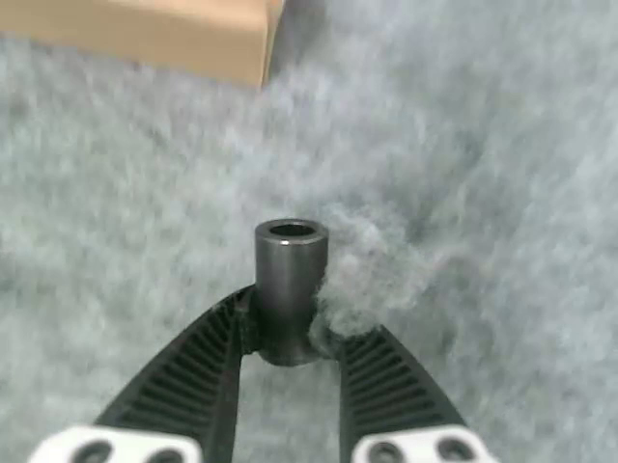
Does the camera see the spot at pixel 374,404 at a greater distance than the spot at pixel 71,338?
a: No b: Yes
-> a
The spot at pixel 279,391 is how far from the camera?
a: 68 millimetres b: 142 millimetres
-> b
What's the camera's distance to the spot at pixel 246,147?
a: 208 millimetres b: 148 millimetres
-> b
Range to the spot at pixel 449,161?
a: 74 millimetres b: 156 millimetres
-> b
How far away does the spot at pixel 490,421 sit from the point where this was shot?
a: 282 millimetres b: 79 millimetres c: 149 millimetres
-> c
How far from the camera would you say the spot at pixel 602,152 is?
a: 164 millimetres b: 272 millimetres c: 452 millimetres
-> a
